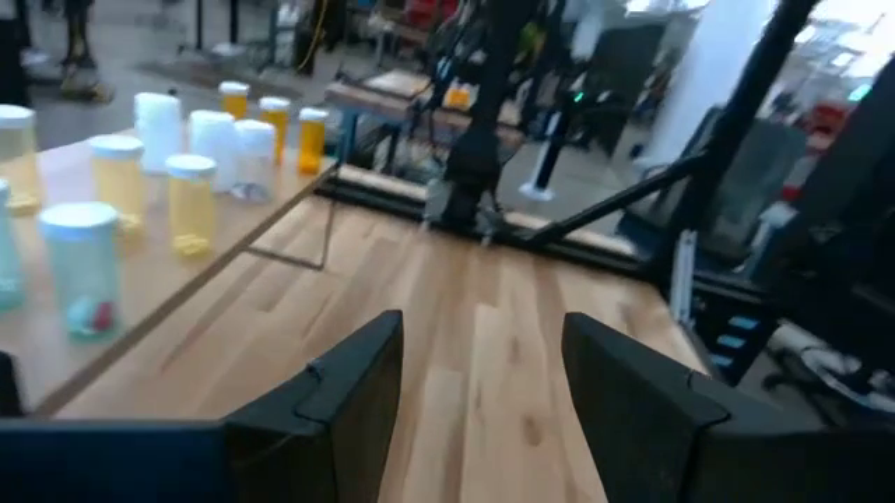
[INFO] the bottle at (x=190, y=168) length estimate: 2.5 in.
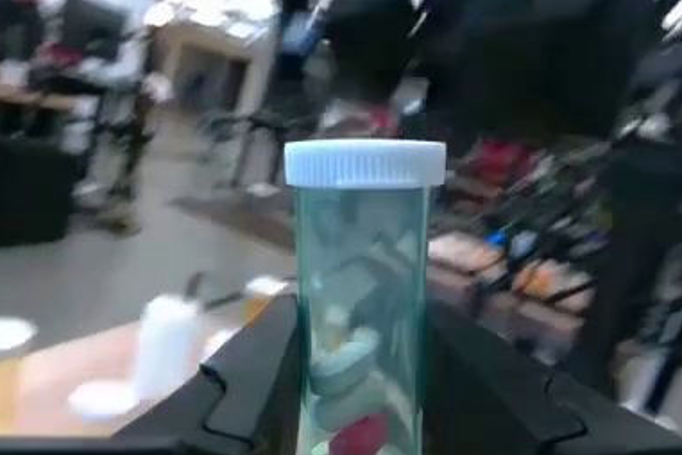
[INFO] the cap at (x=324, y=163) length estimate: 1.0 in.
